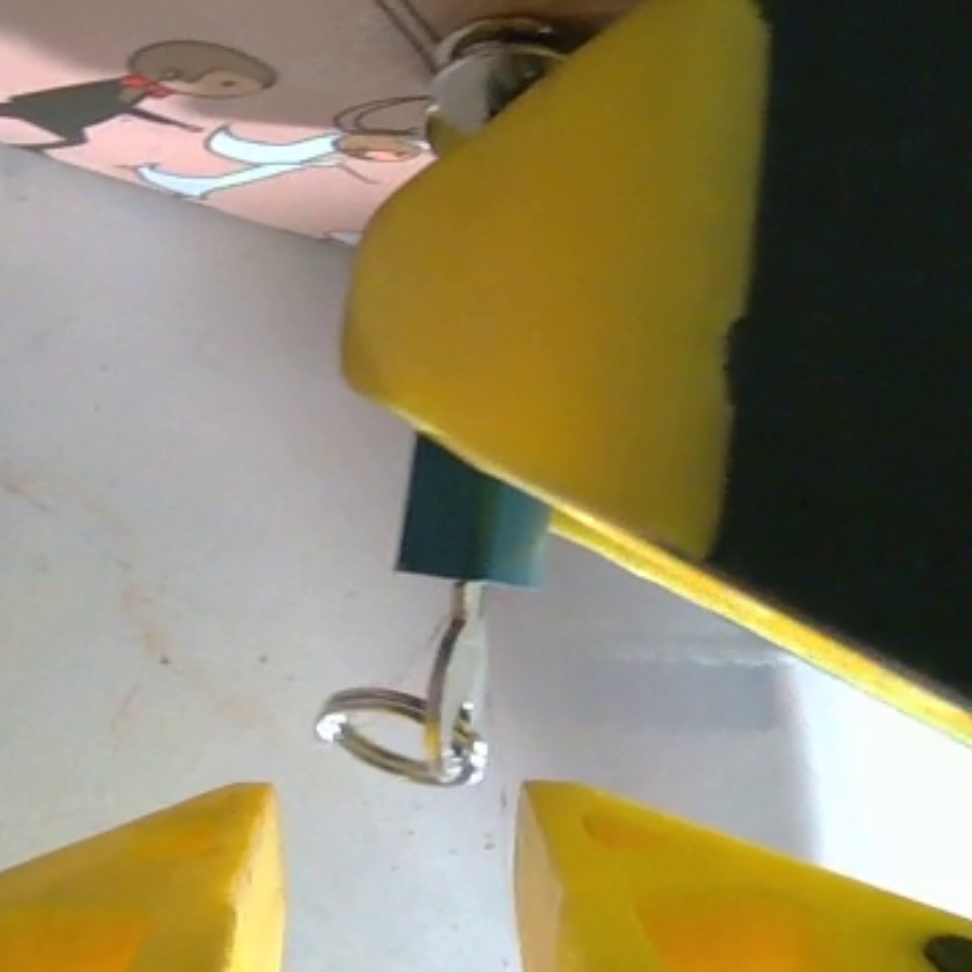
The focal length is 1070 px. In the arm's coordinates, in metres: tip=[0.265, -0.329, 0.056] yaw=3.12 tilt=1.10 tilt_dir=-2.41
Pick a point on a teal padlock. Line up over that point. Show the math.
Teal padlock: pixel (472, 518)
Going straight down, the gripper lands at: (97, 806)
Offset right in the picture: about -0.011 m (measured parallel to the ground, though from here the point appears right of the landing spot)
Offset up in the picture: about 0.026 m
Picture right, in the arm's axes = (cos(yaw), sin(yaw)) = (cos(3.12), sin(3.12)) = (-1.000, 0.022)
Picture up, in the arm's axes = (-sin(yaw), cos(yaw)) = (-0.022, -1.000)
Move = offset right * picture right + offset up * picture up = -0.011 * (-1.000, 0.022) + 0.026 * (-0.022, -1.000) = (0.010, -0.026) m
New position = tip + move = (0.265, -0.329) + (0.010, -0.026) = (0.275, -0.355) m
Length of the move = sqrt(0.010^2 + (-0.026)^2) = 0.028 m
Lined up before moving (within 0.02 m)? 0.028 >= 0.02, so no
